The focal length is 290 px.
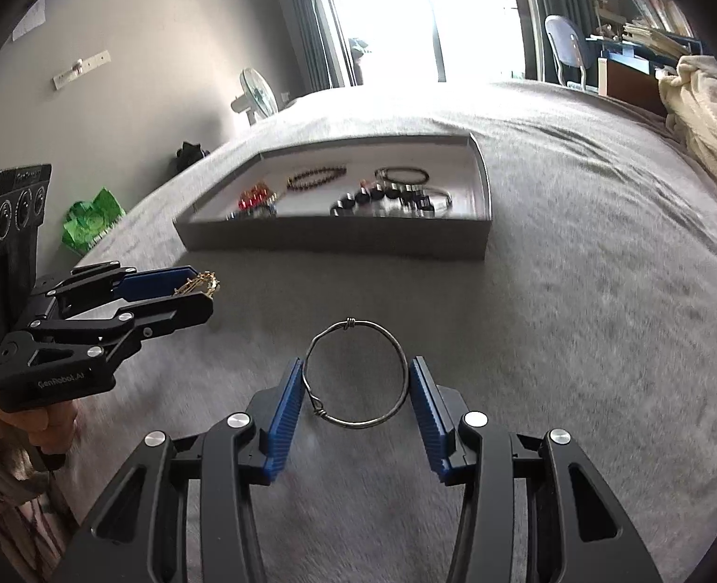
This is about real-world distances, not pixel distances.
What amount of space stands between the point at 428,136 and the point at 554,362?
0.943 ft

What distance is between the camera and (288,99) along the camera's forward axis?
81.43 inches

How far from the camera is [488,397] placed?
123 millimetres

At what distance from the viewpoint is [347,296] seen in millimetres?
187

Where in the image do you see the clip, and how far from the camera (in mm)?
[198, 282], 163 mm

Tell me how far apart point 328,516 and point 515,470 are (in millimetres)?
81

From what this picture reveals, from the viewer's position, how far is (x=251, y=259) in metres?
0.236

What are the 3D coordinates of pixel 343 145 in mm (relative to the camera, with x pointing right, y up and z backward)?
(-19, 188, -340)

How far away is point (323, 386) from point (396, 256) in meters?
0.107

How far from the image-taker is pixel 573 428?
9.9cm

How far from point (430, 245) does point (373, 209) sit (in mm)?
87

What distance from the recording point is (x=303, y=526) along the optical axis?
9.2 cm

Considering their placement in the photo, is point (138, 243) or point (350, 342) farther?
point (138, 243)

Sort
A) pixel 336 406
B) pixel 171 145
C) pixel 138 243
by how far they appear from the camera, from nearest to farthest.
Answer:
pixel 336 406 → pixel 138 243 → pixel 171 145

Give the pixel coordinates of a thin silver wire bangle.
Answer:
(358, 423)

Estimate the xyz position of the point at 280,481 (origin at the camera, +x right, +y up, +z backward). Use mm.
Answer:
(-35, -87, -108)

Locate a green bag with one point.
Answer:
(93, 220)

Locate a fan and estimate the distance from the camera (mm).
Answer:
(257, 93), 1443 mm

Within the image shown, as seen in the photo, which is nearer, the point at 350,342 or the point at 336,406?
the point at 336,406

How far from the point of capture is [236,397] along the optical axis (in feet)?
0.467

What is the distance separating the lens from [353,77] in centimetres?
221.8
